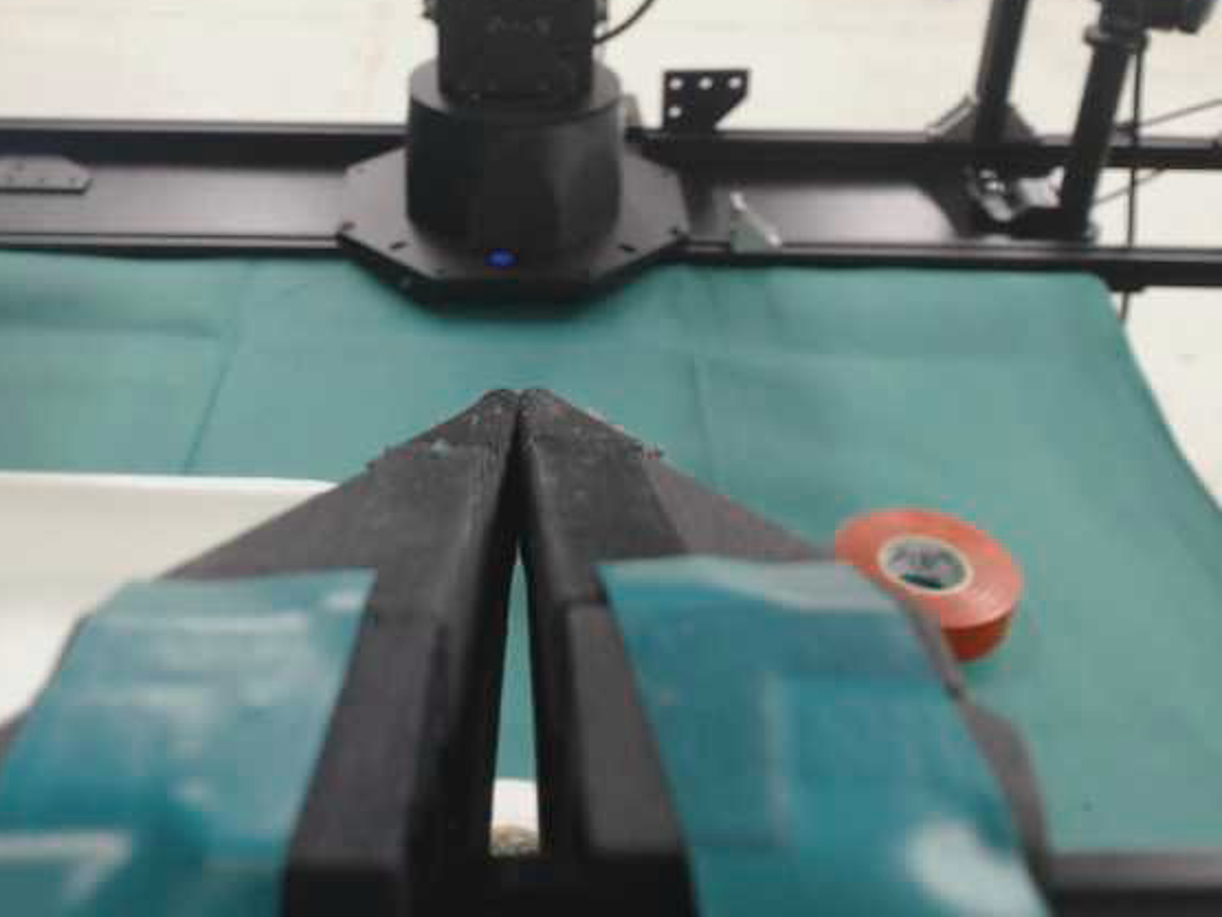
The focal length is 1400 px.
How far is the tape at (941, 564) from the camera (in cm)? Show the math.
Real size ≈ 7.4 cm
Edges: (874, 513), (1009, 625)
Apparent size = √((1009 - 874)² + (625 - 513)²) = 175 px
Depth = focal length · real size / apparent size = 1400 · 7.4 / 175 = 59.2 cm
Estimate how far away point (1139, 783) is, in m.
0.490
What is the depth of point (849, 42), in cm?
375.0
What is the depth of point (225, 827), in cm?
7.4
